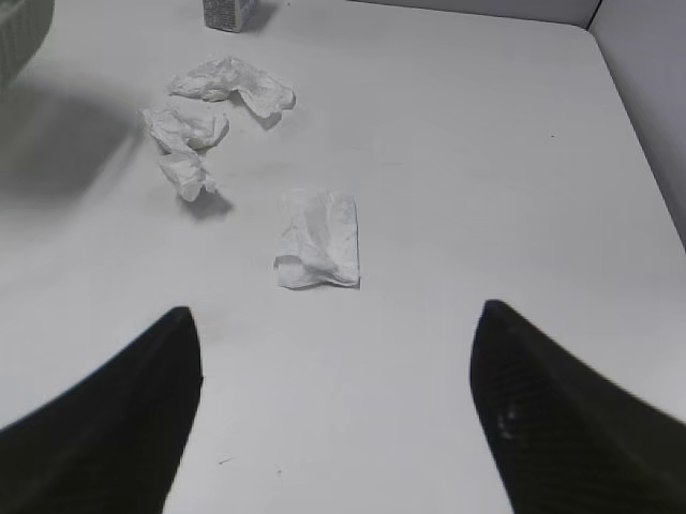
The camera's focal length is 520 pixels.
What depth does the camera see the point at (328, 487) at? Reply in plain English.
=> The camera is separated from the point at (328, 487) by 284 millimetres.
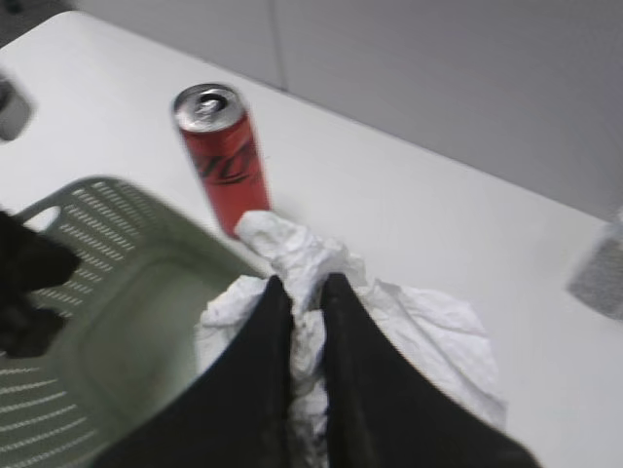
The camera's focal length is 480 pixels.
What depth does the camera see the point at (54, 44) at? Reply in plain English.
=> The camera is separated from the point at (54, 44) by 622 millimetres.
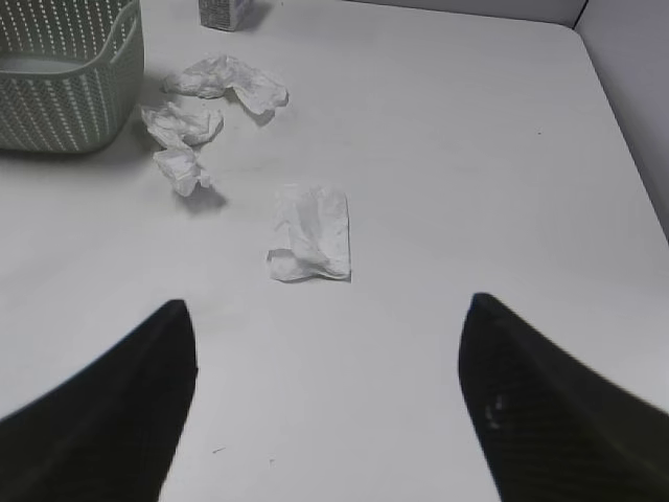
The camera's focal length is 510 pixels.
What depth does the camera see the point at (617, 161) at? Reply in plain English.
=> The camera is separated from the point at (617, 161) by 468 millimetres.
